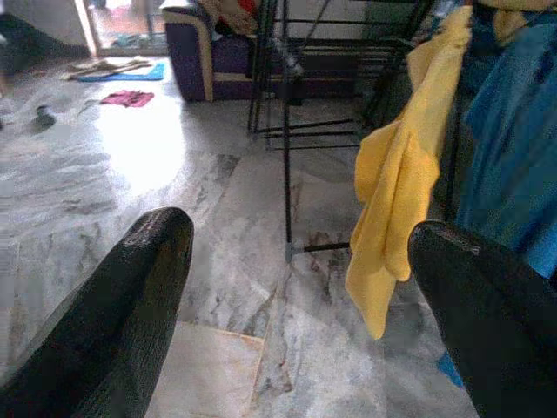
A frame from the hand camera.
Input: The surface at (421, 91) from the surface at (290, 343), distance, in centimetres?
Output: 66.4 centimetres
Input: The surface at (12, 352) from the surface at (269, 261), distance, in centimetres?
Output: 65.0 centimetres
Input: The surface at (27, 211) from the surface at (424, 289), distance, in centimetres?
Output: 140.6 centimetres
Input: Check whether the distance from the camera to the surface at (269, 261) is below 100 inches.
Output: yes
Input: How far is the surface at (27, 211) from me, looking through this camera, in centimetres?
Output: 117.4 centimetres
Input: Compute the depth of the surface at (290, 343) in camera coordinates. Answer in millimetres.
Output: 860 millimetres
